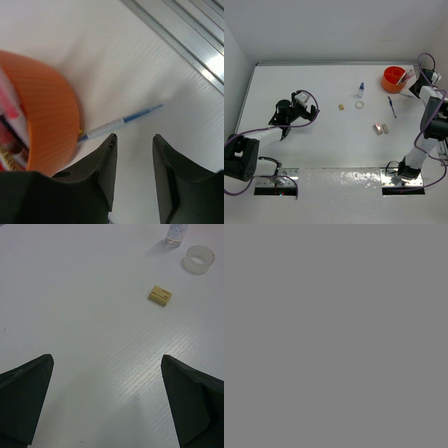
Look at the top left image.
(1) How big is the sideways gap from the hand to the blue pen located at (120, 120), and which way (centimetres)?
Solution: left by 1.7 cm
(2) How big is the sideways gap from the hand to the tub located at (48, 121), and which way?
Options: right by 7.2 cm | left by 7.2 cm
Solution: left by 7.2 cm
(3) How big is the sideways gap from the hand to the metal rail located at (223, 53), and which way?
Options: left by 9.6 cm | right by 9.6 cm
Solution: right by 9.6 cm
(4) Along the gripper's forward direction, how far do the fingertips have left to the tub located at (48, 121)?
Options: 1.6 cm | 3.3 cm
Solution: 1.6 cm
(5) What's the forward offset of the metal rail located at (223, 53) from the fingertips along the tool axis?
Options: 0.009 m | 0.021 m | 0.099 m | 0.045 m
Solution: 0.099 m
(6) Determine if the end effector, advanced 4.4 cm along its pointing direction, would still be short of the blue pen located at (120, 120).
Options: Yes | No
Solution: Yes
